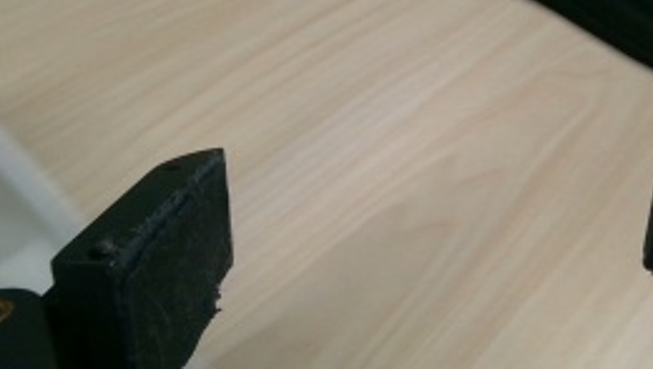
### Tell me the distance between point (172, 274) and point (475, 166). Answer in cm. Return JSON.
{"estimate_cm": 21.5}

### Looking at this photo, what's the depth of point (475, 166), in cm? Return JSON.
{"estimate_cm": 26.7}

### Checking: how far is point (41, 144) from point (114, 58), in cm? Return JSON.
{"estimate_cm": 5.5}

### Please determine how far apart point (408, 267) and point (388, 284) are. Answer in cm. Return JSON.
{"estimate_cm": 1.2}

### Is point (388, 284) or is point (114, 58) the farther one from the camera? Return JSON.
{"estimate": "point (114, 58)"}

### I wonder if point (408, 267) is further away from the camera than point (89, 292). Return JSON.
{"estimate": true}

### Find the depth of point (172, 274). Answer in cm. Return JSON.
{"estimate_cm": 7.5}

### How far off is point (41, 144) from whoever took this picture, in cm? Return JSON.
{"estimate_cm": 26.5}

